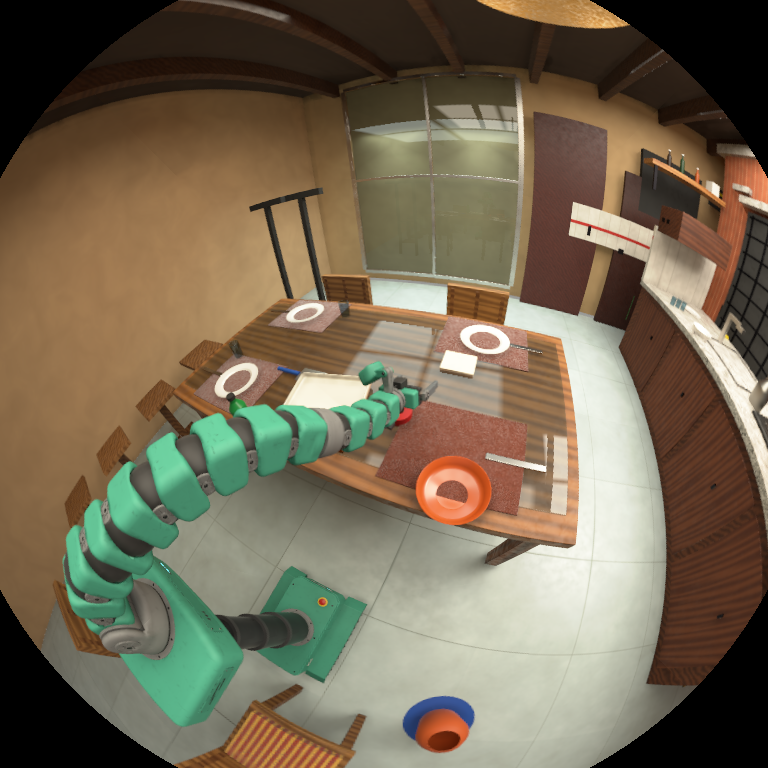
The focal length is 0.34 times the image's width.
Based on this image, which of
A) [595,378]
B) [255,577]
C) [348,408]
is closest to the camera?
[348,408]

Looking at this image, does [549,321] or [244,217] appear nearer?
[244,217]

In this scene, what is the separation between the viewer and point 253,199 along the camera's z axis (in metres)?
2.38

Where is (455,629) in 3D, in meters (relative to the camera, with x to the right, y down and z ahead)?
(0.364, 1.248, 0.884)

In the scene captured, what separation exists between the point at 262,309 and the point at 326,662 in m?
3.60

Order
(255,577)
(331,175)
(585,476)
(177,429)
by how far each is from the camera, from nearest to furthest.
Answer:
(255,577) < (585,476) < (177,429) < (331,175)

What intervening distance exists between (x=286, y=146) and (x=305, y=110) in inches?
33.49

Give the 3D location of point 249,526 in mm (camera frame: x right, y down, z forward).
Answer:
(-874, 926, 1377)

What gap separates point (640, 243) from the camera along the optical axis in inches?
69.65

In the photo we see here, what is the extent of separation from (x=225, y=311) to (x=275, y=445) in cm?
297.9

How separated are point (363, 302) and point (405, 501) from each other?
5.695 feet

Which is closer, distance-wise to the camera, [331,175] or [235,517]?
[235,517]

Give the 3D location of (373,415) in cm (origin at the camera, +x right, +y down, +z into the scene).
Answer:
(-2.2, 6.7, 55.6)

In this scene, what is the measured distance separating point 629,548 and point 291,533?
7.243 feet

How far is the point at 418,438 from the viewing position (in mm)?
880

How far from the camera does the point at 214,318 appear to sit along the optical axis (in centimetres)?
247.8

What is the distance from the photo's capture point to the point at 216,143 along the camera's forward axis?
155.6 centimetres

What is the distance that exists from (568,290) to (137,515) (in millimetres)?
3983

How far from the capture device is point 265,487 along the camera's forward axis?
1.59 m

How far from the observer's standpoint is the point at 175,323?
2.02 m

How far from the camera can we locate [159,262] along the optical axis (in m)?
1.65

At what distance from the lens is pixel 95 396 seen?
1300mm

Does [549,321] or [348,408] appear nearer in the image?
[348,408]
